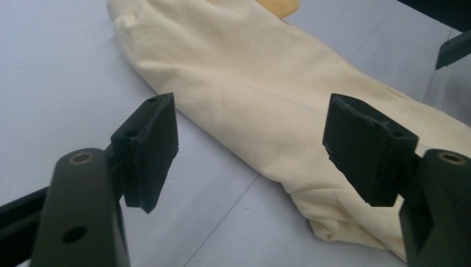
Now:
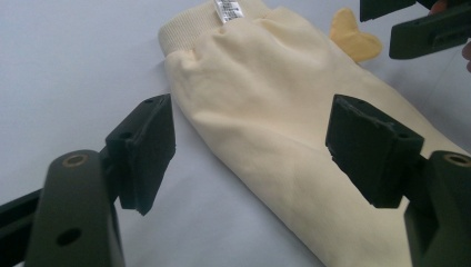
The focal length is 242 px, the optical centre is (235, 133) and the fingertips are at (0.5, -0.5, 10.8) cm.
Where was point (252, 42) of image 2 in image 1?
[181, 2]
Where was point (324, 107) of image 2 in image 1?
[252, 54]
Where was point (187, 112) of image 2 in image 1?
[132, 62]
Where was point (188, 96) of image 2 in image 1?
[132, 49]
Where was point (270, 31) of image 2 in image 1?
out of view
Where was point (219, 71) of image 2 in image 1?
[155, 27]
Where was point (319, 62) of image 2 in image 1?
[241, 16]
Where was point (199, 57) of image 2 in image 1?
[137, 17]
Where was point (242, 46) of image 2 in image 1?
[172, 5]
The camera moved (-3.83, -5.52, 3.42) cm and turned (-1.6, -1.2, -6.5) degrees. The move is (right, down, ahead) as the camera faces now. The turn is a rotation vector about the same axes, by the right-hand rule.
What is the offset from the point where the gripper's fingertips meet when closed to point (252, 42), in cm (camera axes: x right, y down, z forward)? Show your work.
In image 1: (181, 2)
Lens distortion: small
Corrected for the turn = (181, 2) rotated by (1.6, 1.2, 6.5) degrees = (201, -11)
Shift in y = -11 − 42 = -53 px
Pixels from centre = -11 − 133 = -144 px
Depth = (focal length × move down − pixels from centre × move ahead) / shift = (242 × (-5.52) − (-144) × 3.42) / (-53) = (-1335.84 − (-492.48)) / (-53) = -843.36 / (-53) = 15.9 cm
Right of the camera = (x − centre x) × depth / focal length = (252 − 235) × 15.9 / 242 = 1.1 cm
Down from the camera = (y − centre y) × depth / focal length = (42 − 133) × 15.9 / 242 = -6.0 cm
From the fingertips = (right, down, depth) − fingertips = (1.1, -6.0, 15.9) − (0.5, -0.5, 10.8) = (0.6, -5.5, 5.1) cm
If I closed now, would that point be between the fingertips? no
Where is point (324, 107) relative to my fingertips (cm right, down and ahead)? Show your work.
In image 1: (252, 54)
Lens distortion: small
Corrected for the turn = (252, 54) rotated by (1.6, 1.2, 6.5) degrees = (267, 49)
Shift in y = 49 − 107 = -58 px
Pixels from centre = 49 − 133 = -84 px
Depth = (focal length × move down − pixels from centre × move ahead) / shift = (242 × (-5.52) − (-84) × 3.42) / (-58) = (-1335.84 − (-287.28)) / (-58) = -1048.56 / (-58) = 18.1 cm
Right of the camera = (x − centre x) × depth / focal length = (324 − 235) × 18.1 / 242 = 6.7 cm
Down from the camera = (y − centre y) × depth / focal length = (107 − 133) × 18.1 / 242 = -1.9 cm
From the fingertips = (right, down, depth) − fingertips = (6.7, -1.9, 18.1) − (0.5, -0.5, 10.8) = (6.2, -1.4, 7.3) cm
If I closed now, would that point be between the fingertips? no
